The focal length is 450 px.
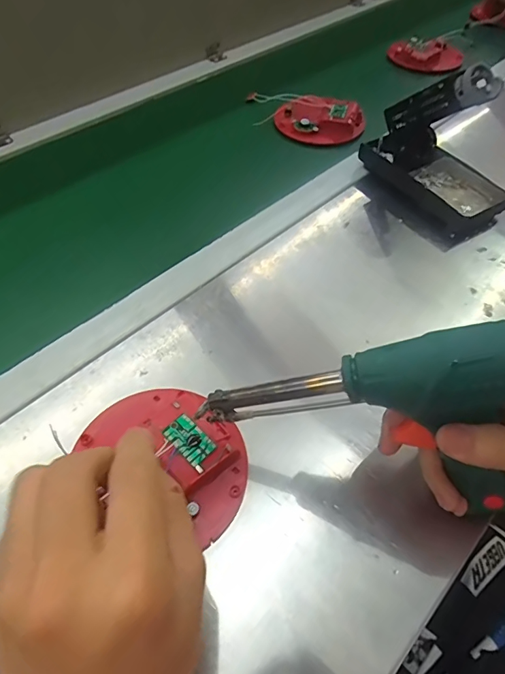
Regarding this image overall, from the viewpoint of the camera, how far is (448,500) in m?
0.282

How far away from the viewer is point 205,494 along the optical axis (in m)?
0.302

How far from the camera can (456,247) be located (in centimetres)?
47.7

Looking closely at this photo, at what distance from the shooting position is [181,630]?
0.175 metres

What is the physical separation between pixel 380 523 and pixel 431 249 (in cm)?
28.5

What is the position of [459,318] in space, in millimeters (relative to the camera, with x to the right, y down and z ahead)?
(193, -17, 419)

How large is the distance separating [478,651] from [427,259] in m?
0.348

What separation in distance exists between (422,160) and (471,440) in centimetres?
42.1

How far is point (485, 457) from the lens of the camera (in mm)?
235

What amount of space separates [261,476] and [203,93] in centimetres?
66.1

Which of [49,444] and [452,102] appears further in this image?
[452,102]

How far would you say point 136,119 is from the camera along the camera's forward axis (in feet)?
2.518

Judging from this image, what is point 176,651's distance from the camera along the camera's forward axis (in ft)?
0.566

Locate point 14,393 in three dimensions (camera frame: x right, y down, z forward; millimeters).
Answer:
(-189, 45, 356)

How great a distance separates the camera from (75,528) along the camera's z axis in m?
0.165

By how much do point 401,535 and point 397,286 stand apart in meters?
0.232

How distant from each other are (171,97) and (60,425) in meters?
0.641

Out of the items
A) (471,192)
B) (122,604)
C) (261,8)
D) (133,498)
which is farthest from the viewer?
(261,8)

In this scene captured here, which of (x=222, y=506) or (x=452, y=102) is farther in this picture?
(x=452, y=102)

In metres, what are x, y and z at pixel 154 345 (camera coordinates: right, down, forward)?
(-0.084, 0.007, 0.386)

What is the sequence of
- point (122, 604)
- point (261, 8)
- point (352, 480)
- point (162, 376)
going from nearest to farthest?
point (122, 604), point (162, 376), point (352, 480), point (261, 8)

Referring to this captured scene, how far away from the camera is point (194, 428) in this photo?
313 millimetres
